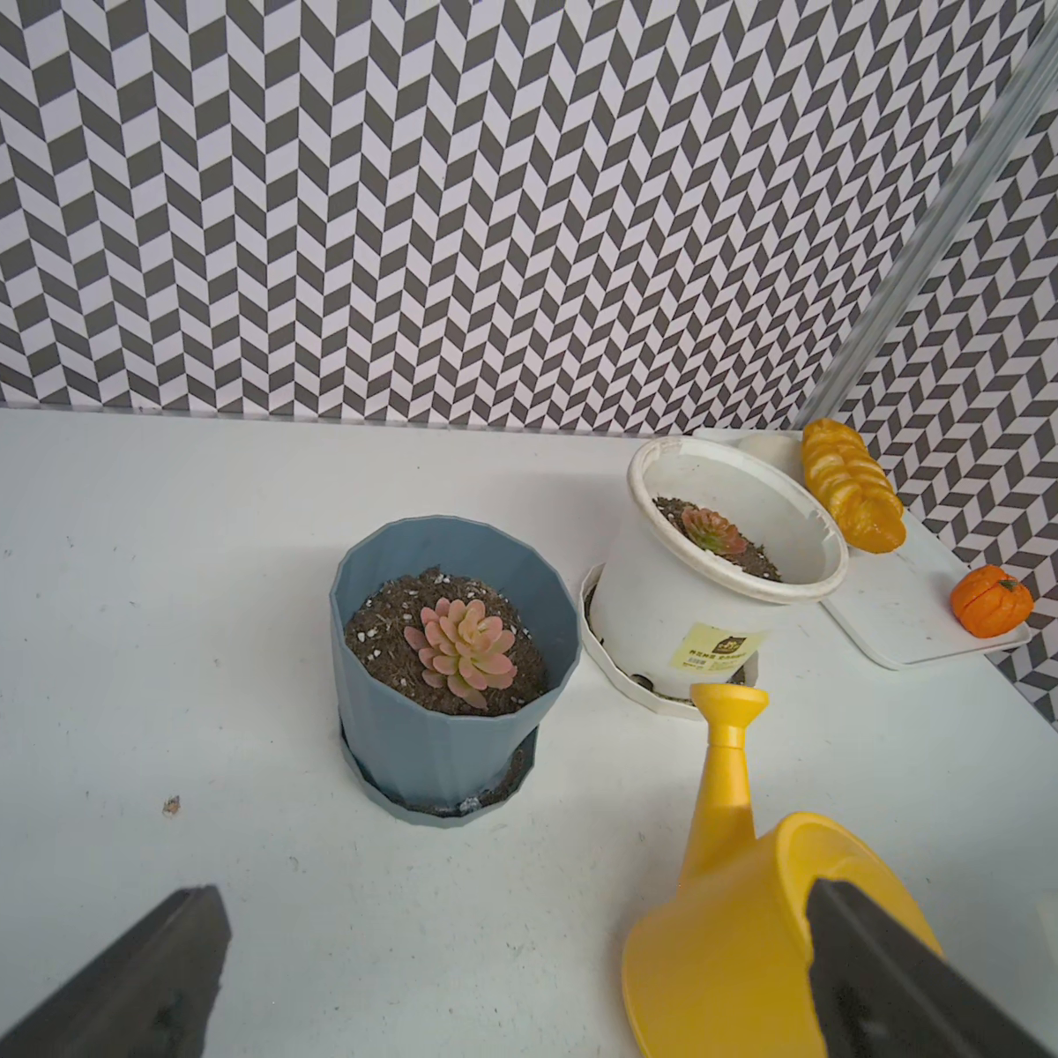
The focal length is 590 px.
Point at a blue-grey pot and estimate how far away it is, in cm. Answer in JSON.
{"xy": [431, 758], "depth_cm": 32.3}
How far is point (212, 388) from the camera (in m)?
0.617
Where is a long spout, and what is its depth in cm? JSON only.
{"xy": [725, 831], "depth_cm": 29.1}
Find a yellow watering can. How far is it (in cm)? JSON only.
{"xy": [718, 953], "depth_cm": 25.5}
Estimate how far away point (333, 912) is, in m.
0.326
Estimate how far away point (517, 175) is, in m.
0.559
